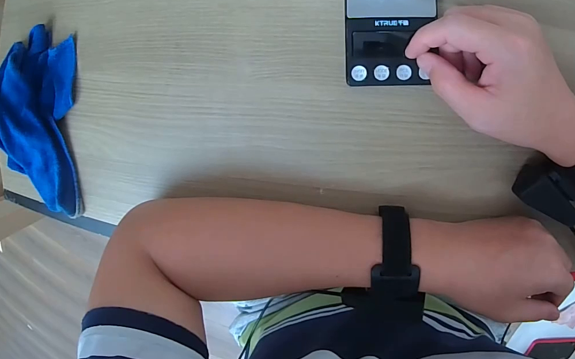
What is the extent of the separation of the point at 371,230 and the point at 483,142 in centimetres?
12.1

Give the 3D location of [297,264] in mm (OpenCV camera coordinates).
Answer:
(6, 59, 244)

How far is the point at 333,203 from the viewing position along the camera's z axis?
0.300 meters

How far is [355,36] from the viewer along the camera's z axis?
245mm

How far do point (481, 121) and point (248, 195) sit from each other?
0.660ft

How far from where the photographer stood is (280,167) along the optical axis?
299 mm

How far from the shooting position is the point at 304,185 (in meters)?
0.300

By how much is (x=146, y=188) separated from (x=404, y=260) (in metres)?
0.242

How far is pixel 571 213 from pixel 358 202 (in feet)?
0.616

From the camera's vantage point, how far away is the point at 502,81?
7.34 inches

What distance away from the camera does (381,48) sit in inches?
9.60

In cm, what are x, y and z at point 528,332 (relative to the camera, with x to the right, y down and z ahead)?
(50.5, 36.9, 60.5)

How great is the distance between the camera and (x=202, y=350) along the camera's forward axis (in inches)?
9.55

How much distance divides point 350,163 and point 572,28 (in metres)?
0.233

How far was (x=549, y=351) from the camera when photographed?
1.999ft

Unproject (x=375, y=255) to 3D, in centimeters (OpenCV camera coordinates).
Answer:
(5.9, 5.4, 24.0)

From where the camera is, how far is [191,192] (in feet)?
1.055

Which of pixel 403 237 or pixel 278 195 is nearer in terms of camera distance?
pixel 403 237

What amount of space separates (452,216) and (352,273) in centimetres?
11.0
